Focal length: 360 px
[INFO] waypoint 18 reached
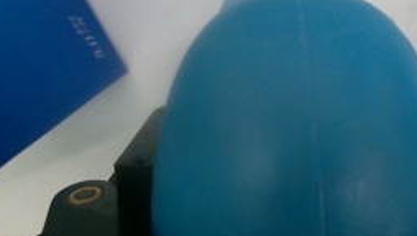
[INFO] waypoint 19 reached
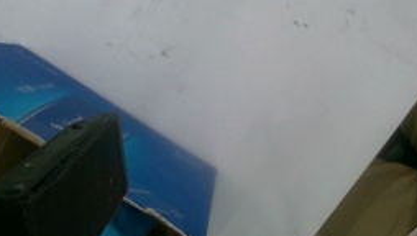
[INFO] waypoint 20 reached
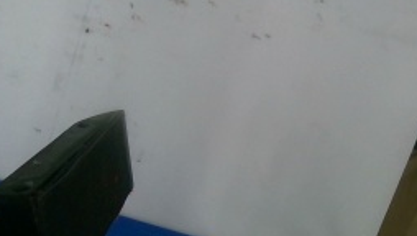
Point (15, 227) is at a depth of sixty-five millimetres.
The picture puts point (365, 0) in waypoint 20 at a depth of two hundred seventy millimetres.
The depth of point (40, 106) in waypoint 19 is two hundred seventy-six millimetres.
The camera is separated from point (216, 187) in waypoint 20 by three hundred one millimetres.
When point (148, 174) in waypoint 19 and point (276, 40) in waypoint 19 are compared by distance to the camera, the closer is point (148, 174) in waypoint 19.
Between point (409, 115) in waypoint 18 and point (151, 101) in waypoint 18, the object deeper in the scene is point (151, 101) in waypoint 18.
